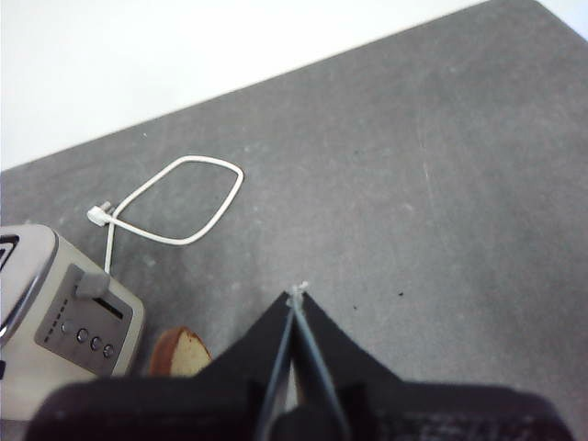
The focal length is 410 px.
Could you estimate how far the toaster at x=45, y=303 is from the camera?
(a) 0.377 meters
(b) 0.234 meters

(a) 0.377 meters

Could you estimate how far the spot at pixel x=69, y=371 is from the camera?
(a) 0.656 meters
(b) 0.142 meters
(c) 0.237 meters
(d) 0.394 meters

(d) 0.394 meters

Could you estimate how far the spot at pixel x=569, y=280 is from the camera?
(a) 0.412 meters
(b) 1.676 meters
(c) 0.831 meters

(a) 0.412 meters

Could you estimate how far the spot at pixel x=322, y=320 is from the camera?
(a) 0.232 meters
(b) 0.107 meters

(b) 0.107 meters

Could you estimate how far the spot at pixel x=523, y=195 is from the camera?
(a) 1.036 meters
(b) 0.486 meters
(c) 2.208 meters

(b) 0.486 meters

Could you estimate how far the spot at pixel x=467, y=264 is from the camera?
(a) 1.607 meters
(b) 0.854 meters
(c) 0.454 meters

(c) 0.454 meters

